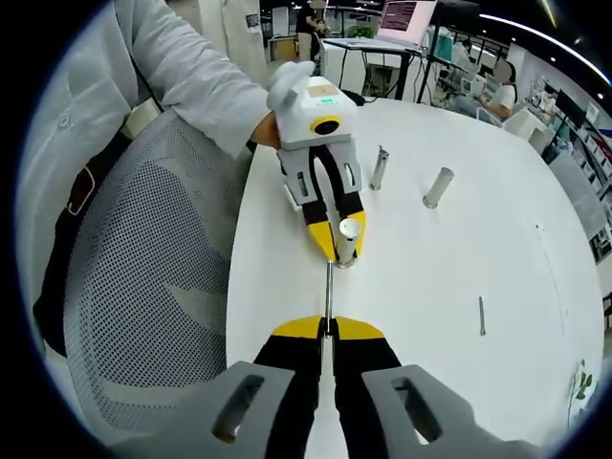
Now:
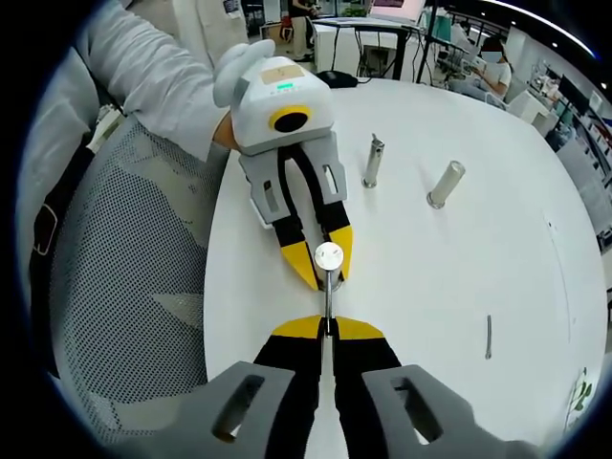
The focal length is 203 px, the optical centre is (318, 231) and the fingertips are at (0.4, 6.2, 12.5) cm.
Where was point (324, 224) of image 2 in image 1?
[342, 210]
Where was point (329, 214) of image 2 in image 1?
[347, 202]
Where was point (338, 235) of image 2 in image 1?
[355, 217]
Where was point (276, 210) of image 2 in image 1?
[306, 195]
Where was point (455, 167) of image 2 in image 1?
[445, 173]
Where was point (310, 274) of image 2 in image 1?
[330, 250]
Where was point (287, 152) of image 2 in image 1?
[315, 151]
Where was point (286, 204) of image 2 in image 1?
[314, 190]
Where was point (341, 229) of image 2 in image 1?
[357, 213]
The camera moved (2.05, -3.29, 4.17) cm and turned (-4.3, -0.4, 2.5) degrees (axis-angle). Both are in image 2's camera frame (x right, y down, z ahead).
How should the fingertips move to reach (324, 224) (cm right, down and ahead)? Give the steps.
In image 1: (342, 210)
Lens distortion: small
With the camera's turn undone = (342, 210) rotated by (4.3, 0.4, -2.5) degrees = (342, 193)
Shift in y = 193 - 224 = -31 px
Pixels from centre = 193 - 231 = -38 px
Depth = (focal length × move down - pixels from centre × move ahead) / shift = (203 × (-3.29) - (-38) × 4.17) / (-31) = (-667.87 - (-158.46)) / (-31) = -509.41 / (-31) = 16.4 cm
Right of the camera = (x - centre x) × depth / focal length = (324 - 318) × 16.4 / 203 = 0.5 cm
Down from the camera = (y - centre y) × depth / focal length = (224 - 231) × 16.4 / 203 = -0.6 cm
From the fingertips = (right, down, depth) - fingertips = (0.5, -0.6, 16.4) - (0.4, 6.2, 12.5) = (0.1, -6.8, 3.9) cm
Is that point where the fingertips would close? no
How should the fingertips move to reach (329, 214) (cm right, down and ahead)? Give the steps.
In image 1: (347, 202)
Lens distortion: small
With the camera's turn undone = (347, 202) rotated by (4.3, 0.4, -2.5) degrees = (347, 185)
Shift in y = 185 - 214 = -29 px
Pixels from centre = 185 - 231 = -46 px
Depth = (focal length × move down - pixels from centre × move ahead) / shift = (203 × (-3.29) - (-46) × 4.17) / (-29) = (-667.87 - (-191.82)) / (-29) = -476.05 / (-29) = 16.4 cm
Right of the camera = (x - centre x) × depth / focal length = (329 - 318) × 16.4 / 203 = 0.9 cm
Down from the camera = (y - centre y) × depth / focal length = (214 - 231) × 16.4 / 203 = -1.4 cm
From the fingertips = (right, down, depth) - fingertips = (0.9, -1.4, 16.4) - (0.4, 6.2, 12.5) = (0.5, -7.6, 3.9) cm
Is that point where the fingertips would close? no
